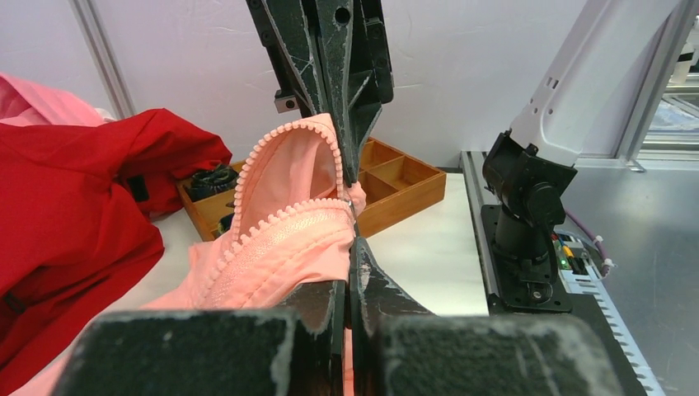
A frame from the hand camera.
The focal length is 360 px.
more remote of the surface at (288, 255) and the surface at (379, 105): surface at (379, 105)
the surface at (246, 50) distance to camera (millimeters): 680
the surface at (161, 78) z distance from camera (millimeters): 735
estimated depth of the surface at (373, 186) (millimeters): 561
more distant: the surface at (182, 65) or the surface at (546, 274): surface at (182, 65)
straight-line distance the surface at (288, 255) to the surface at (379, 105) (millimeters): 145
d(the surface at (161, 78), the surface at (182, 65)) (millimeters): 63
